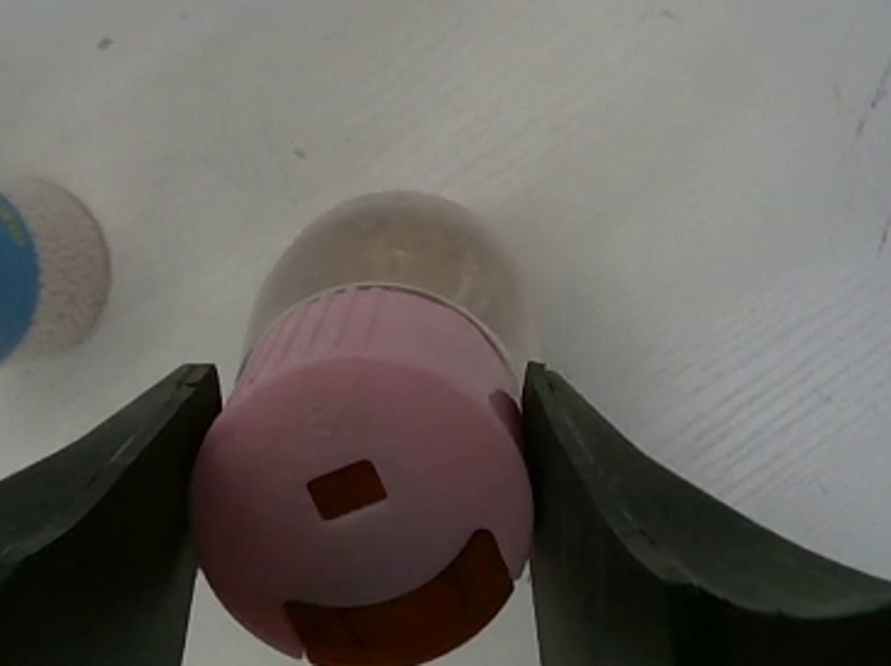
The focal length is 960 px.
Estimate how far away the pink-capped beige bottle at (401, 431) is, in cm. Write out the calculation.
Physical size ≈ 3.9 cm
Endpoints: (213, 427), (518, 435)
Apparent size = √((518 - 213)² + (435 - 427)²) = 305 px
Depth = focal length · physical size / apparent size = 960 · 3.9 / 305 = 12.3 cm
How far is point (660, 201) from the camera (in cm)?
27.6
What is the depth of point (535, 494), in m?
0.12
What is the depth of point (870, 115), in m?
0.26
